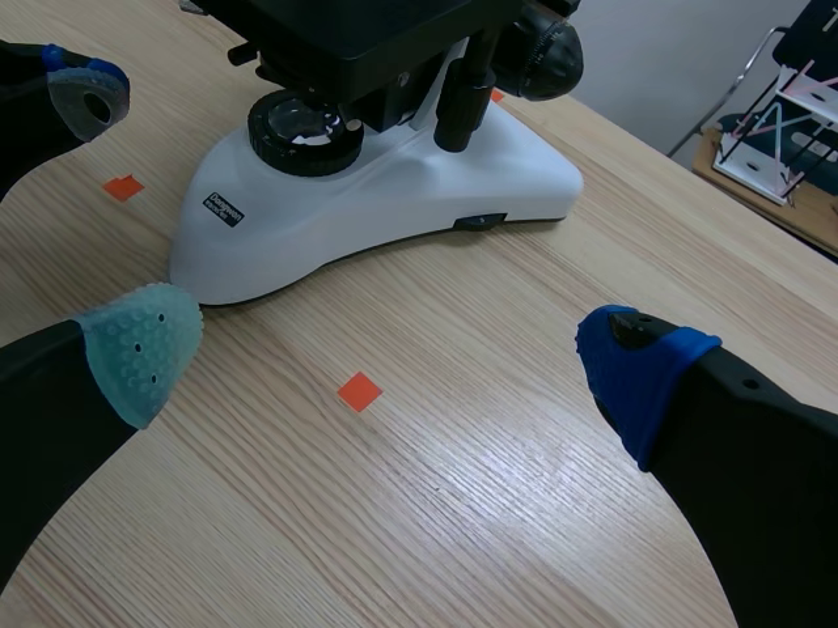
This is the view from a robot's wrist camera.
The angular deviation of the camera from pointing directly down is 33°.
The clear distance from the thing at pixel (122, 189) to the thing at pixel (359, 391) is 19.7 centimetres.
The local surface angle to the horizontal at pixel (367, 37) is 13°.
